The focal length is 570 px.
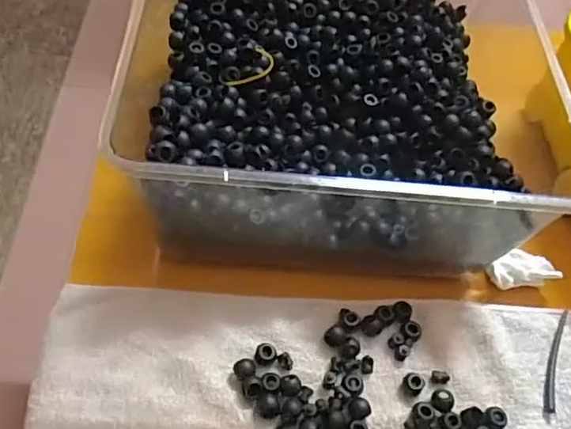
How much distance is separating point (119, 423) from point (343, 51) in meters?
0.335

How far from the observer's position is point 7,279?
958 millimetres

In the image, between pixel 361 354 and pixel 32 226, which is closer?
pixel 361 354

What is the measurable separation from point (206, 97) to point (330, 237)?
144 mm

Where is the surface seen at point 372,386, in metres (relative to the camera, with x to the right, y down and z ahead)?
(0.061, 0.121, 0.401)

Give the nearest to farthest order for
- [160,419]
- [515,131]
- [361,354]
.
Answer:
[160,419] → [361,354] → [515,131]

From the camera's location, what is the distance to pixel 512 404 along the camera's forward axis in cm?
40.3

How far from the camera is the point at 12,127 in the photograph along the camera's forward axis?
1138mm

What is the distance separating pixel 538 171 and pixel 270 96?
293mm

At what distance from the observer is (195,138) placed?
0.401 metres

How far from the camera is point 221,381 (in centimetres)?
38.9

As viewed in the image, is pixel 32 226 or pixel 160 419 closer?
pixel 160 419

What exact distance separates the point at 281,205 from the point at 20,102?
0.969 meters

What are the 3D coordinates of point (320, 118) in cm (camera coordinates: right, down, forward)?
(2.9, -8.0, 47.4)

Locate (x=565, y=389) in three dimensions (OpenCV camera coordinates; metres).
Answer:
(0.204, 0.128, 0.416)

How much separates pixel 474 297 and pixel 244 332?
0.189 metres

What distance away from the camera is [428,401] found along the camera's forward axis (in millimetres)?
396

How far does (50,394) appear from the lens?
1.232 feet

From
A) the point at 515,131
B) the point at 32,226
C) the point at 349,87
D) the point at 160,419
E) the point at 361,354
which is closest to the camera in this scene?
the point at 160,419

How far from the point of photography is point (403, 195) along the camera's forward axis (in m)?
0.329

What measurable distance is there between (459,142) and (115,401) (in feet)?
1.045

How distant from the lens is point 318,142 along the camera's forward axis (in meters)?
0.458
